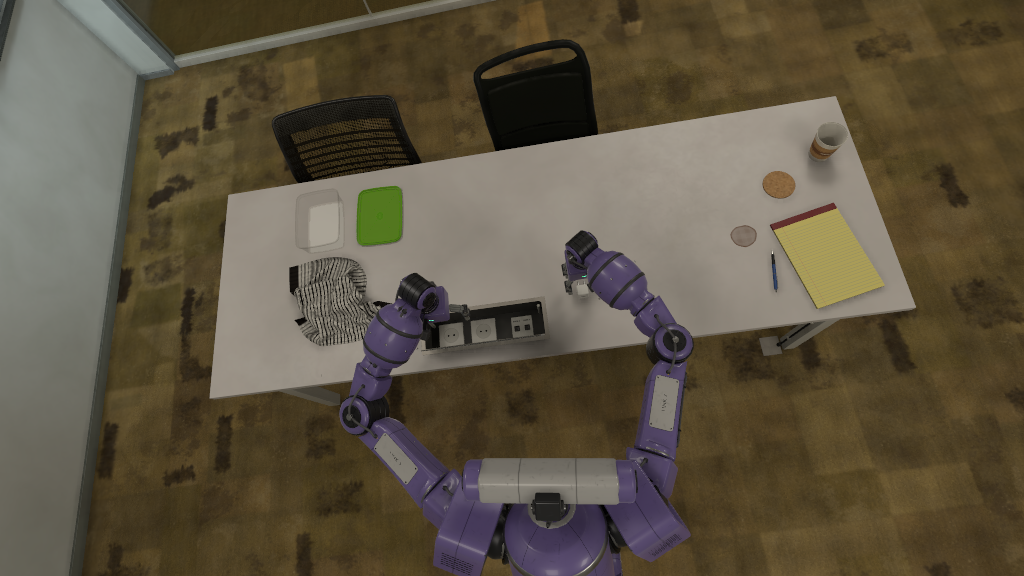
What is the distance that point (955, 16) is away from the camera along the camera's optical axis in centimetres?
274.4

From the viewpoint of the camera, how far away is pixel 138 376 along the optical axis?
2658mm

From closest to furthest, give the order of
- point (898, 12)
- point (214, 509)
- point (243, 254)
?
1. point (243, 254)
2. point (214, 509)
3. point (898, 12)

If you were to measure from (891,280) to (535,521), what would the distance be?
129.7 cm

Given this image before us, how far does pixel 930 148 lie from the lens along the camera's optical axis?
252.6cm

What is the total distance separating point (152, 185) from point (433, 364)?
2.37 metres

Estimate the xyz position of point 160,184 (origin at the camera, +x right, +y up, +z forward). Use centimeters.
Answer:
(-197.8, 58.2, 304.0)

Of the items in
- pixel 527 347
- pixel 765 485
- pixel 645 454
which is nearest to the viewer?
pixel 645 454

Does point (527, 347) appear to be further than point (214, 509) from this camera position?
No

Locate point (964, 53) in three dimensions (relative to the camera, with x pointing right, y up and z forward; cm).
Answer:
(223.5, 115.8, 266.8)

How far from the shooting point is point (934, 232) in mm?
2393

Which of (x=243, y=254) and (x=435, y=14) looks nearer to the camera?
(x=243, y=254)

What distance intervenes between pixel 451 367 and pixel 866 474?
169.9 cm

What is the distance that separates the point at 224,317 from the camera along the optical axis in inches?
73.15

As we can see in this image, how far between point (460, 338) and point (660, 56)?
2.03 metres

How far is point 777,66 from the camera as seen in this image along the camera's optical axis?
9.123 ft

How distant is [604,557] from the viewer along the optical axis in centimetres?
108.8

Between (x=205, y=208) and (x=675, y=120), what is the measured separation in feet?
8.35

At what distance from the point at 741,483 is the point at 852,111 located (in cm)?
186.9

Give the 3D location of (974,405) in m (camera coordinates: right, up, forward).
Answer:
(1.836, -0.466, 2.144)

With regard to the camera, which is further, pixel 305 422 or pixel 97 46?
pixel 97 46

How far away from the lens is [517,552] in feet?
3.53

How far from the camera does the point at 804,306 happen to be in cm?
161.9
